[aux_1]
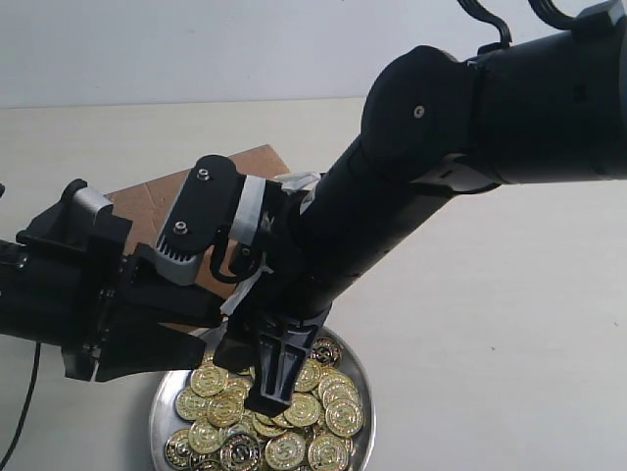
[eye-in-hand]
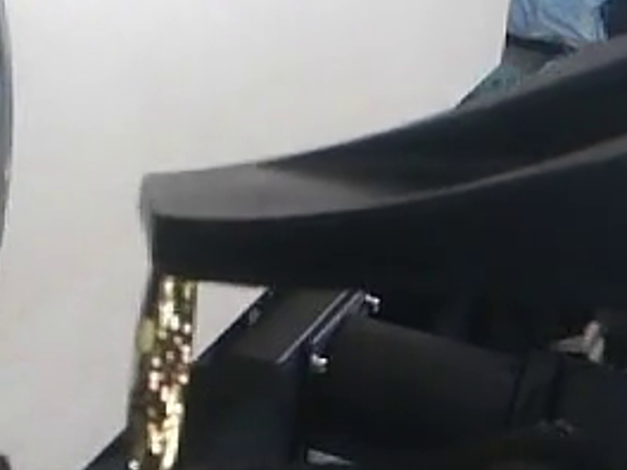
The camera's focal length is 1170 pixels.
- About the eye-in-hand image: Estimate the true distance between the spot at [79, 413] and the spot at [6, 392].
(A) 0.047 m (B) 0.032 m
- A
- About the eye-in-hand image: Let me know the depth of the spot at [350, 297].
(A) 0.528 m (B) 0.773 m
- A
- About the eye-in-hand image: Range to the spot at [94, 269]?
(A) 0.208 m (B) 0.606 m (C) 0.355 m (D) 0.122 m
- C
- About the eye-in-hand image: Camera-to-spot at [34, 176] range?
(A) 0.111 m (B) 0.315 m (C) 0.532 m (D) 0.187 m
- B
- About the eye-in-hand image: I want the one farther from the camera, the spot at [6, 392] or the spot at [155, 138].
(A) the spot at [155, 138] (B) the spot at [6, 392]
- A
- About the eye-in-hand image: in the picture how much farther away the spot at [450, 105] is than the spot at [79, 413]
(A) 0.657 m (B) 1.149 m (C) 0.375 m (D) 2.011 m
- C
